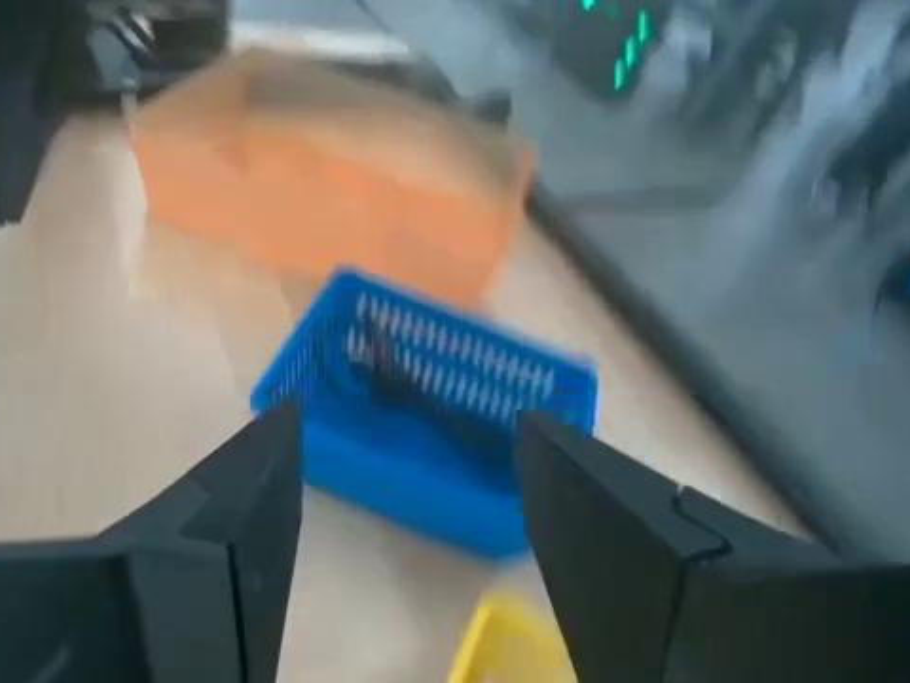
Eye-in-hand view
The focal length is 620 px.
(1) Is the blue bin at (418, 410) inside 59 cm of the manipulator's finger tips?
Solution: Yes.
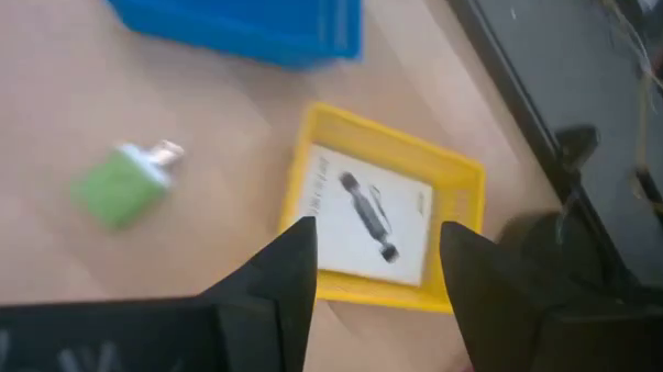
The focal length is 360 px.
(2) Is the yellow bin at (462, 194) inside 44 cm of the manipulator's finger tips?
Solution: Yes.
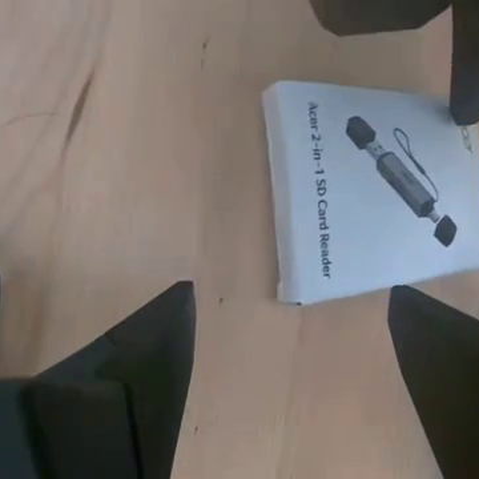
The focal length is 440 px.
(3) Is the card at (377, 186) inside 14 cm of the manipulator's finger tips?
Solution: Yes.
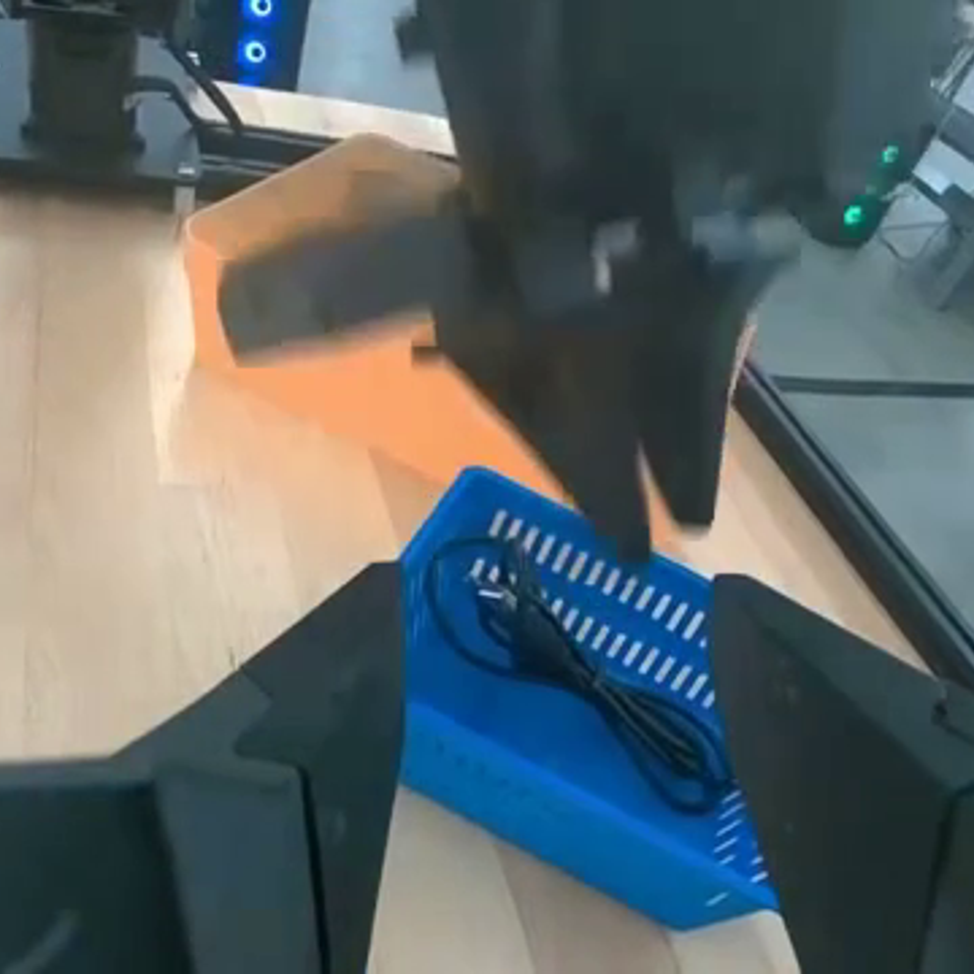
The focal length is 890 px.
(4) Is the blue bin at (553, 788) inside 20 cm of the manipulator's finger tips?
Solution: Yes.
